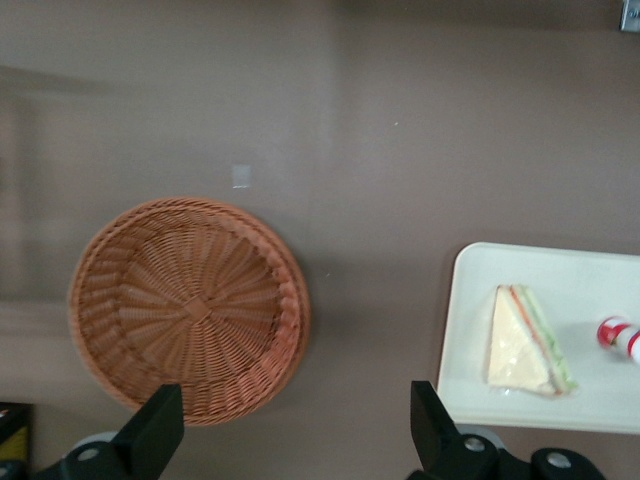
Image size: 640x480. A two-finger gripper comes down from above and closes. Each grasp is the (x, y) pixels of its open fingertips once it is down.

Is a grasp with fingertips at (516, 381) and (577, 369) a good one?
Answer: Yes

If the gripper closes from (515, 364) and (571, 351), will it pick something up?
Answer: Yes

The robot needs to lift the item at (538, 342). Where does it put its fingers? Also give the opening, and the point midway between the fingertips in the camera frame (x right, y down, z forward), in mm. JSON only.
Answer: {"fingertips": [[516, 348], [561, 343]], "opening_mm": 65, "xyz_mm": [305, 141, 545]}

